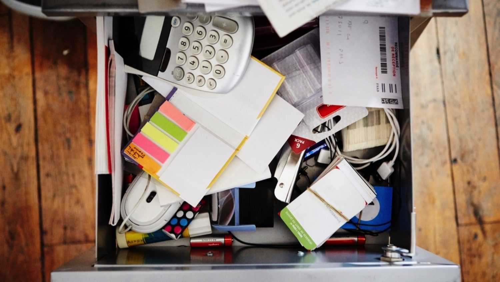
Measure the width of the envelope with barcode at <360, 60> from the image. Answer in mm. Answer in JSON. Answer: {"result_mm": 86}
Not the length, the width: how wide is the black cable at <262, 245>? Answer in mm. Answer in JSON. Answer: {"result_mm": 3}
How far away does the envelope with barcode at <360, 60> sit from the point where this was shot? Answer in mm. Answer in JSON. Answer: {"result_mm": 595}
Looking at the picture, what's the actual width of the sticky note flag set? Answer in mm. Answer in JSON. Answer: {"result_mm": 92}
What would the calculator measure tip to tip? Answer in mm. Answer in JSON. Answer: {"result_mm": 138}
